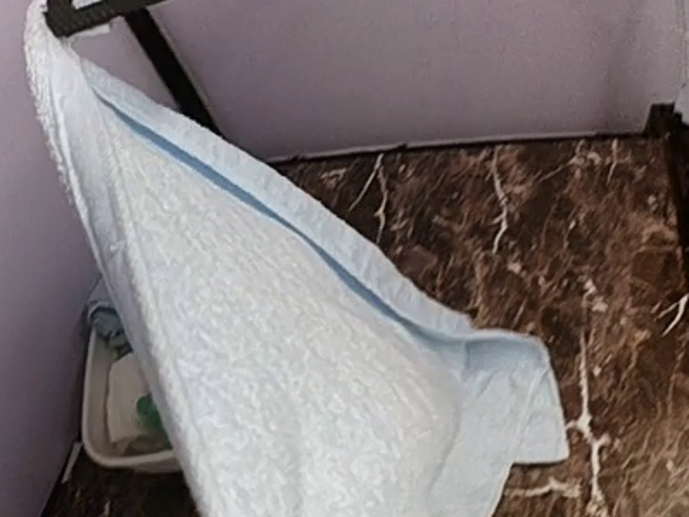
I'd like to know which is nearer the camera: the spot at pixel (63,197) or the spot at pixel (610,339).
the spot at pixel (610,339)
Give the depth of the spot at pixel (358,130) relative to the camera. I need it in mm. Roughly is fine.
964 mm
I want to know how far the spot at pixel (294,139) is from the camera. I need it in mm. Roughly is fine.
1008 mm
